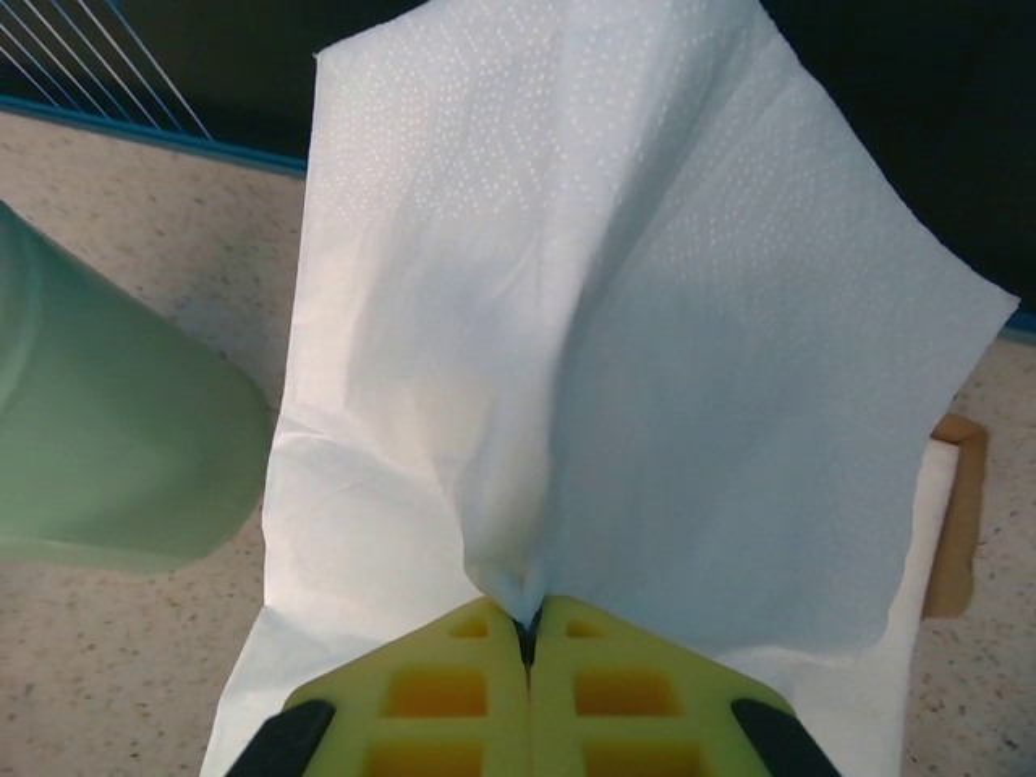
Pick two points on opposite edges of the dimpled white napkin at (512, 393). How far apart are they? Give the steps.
Physical span ≈ 13.9 cm
Opposite edges: (289, 357), (920, 459)
Apparent span = √((920 - 289)² + (459 - 357)²) = 639 px
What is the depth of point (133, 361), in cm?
20.1
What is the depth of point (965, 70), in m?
0.195
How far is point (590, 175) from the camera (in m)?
0.106
